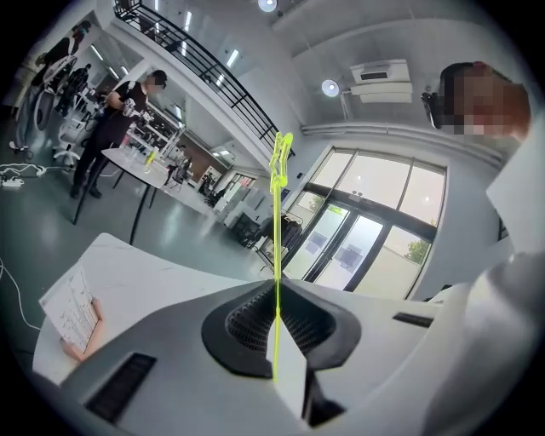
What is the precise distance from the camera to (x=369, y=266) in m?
2.088

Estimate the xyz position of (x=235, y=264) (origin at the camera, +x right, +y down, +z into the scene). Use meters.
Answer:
(-0.776, 0.925, 2.372)

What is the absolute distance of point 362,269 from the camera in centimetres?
214.0

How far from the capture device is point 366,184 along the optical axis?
287.6 centimetres

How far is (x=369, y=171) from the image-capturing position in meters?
2.970

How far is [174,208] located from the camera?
8.457 ft

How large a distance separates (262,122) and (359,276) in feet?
16.215

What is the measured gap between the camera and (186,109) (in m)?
3.069

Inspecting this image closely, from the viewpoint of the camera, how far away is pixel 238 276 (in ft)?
6.751

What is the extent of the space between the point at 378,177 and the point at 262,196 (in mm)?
3625

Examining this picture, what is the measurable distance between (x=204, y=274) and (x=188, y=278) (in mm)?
85

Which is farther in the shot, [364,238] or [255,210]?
[255,210]

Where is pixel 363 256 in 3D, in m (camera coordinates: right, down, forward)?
(1.775, 0.801, 2.246)

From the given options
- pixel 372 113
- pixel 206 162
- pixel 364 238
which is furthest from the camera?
pixel 206 162

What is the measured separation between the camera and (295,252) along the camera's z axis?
3227mm

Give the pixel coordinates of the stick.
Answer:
(277, 255)

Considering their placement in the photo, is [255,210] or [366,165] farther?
[255,210]

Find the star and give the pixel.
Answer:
(282,157)

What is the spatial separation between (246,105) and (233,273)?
14.758ft
